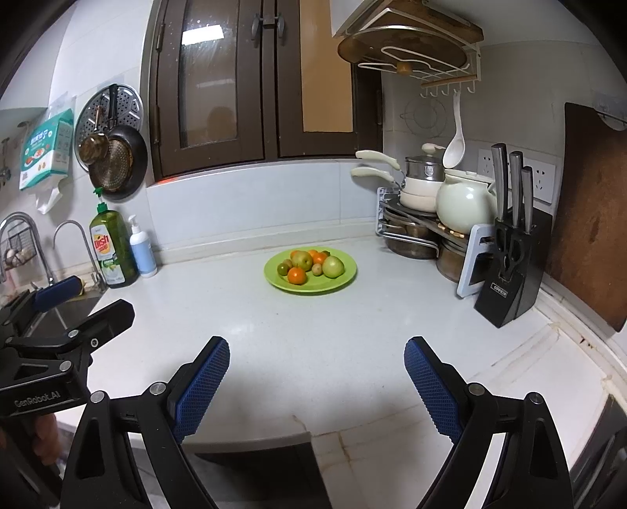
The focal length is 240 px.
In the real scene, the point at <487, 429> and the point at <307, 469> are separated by 26 cm, point to point.
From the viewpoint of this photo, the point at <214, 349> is 10 cm away.
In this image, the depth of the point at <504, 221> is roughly 32 cm.
